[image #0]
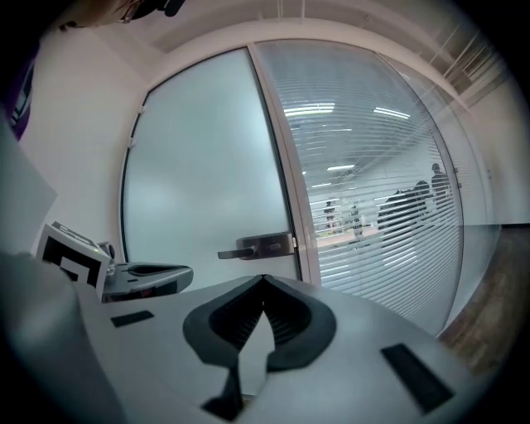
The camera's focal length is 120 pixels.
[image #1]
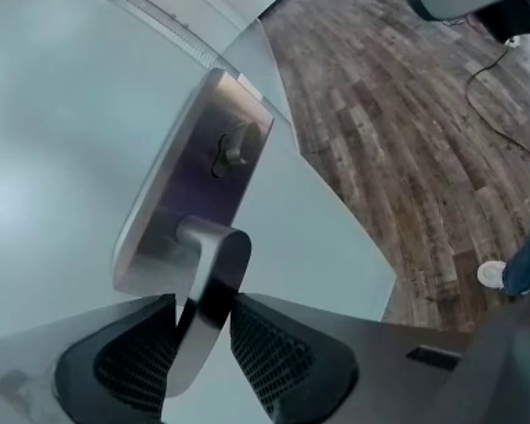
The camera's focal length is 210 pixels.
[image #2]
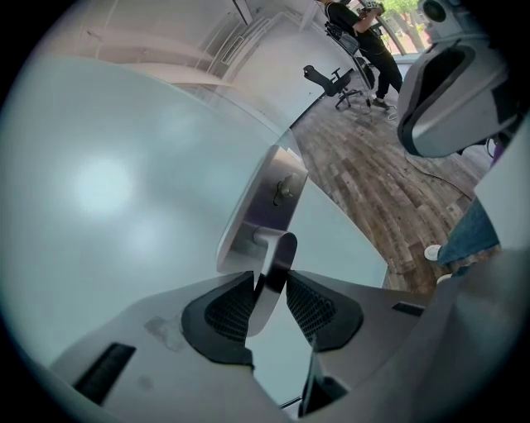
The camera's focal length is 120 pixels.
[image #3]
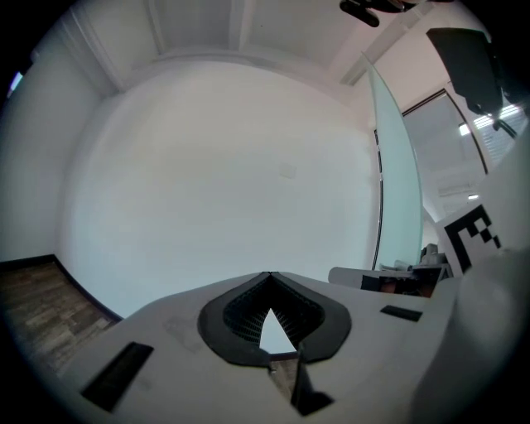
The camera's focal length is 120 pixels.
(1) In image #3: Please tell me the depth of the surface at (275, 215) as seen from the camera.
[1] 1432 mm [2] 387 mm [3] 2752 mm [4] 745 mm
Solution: [4] 745 mm
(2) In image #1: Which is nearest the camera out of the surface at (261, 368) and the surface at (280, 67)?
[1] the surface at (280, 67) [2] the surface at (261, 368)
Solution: [2] the surface at (261, 368)
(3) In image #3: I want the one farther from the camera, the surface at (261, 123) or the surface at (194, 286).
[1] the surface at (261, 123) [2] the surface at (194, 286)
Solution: [1] the surface at (261, 123)
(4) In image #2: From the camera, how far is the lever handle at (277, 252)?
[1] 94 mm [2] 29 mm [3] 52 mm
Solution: [1] 94 mm
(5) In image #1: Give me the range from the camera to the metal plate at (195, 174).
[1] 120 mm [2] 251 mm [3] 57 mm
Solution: [1] 120 mm
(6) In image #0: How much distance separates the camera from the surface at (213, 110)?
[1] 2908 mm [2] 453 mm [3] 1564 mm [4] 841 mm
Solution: [2] 453 mm
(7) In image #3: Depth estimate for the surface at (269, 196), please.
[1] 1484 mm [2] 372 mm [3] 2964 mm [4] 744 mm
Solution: [4] 744 mm
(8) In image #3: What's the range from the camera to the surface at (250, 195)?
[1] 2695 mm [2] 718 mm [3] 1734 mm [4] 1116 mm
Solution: [2] 718 mm
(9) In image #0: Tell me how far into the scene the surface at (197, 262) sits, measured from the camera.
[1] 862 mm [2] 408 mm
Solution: [2] 408 mm
